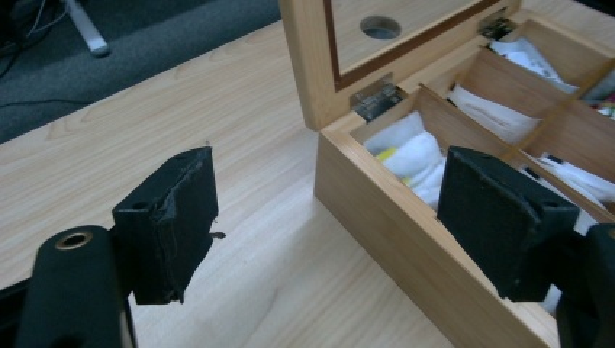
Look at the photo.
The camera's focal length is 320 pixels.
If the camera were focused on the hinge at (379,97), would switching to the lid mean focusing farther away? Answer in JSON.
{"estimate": "yes"}
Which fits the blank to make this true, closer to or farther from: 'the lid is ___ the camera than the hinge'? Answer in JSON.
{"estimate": "farther from"}
